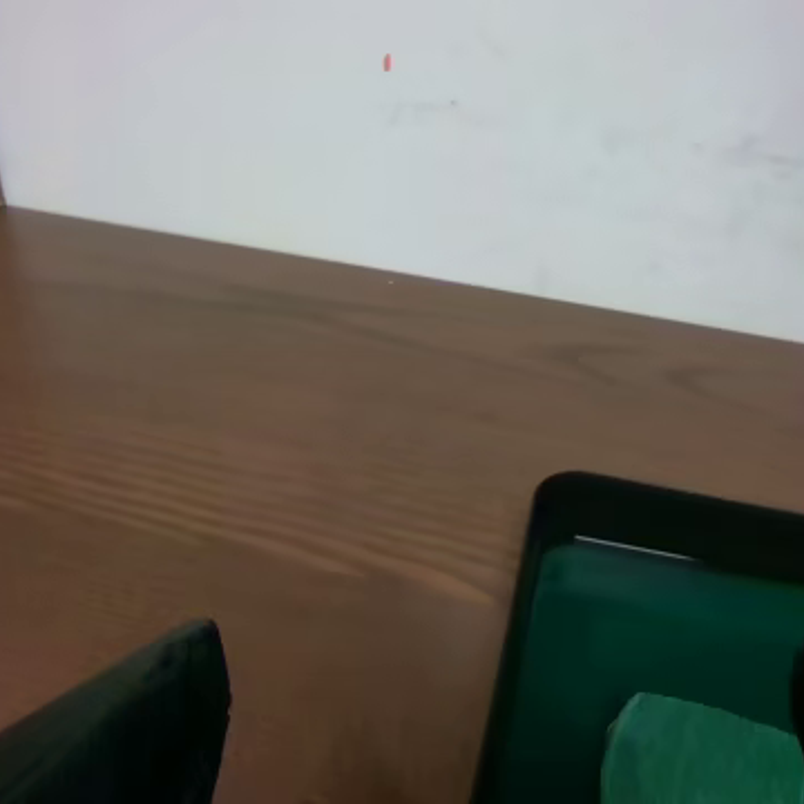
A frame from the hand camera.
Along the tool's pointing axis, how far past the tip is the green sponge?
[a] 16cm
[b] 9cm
b
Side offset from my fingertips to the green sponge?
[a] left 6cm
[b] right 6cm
b
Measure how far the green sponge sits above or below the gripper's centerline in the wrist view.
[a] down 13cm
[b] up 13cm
a
